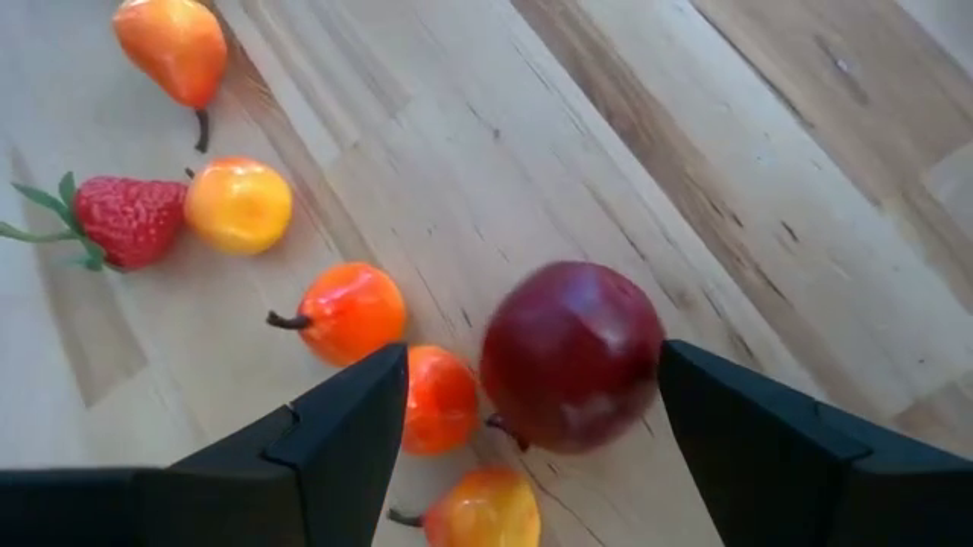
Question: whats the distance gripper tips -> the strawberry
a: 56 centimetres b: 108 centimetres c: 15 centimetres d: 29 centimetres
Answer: c

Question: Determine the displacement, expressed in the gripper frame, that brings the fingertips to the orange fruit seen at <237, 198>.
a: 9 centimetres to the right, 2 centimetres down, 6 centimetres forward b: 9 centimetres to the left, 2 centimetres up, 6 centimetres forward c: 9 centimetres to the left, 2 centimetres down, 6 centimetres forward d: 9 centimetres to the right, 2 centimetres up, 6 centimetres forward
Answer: b

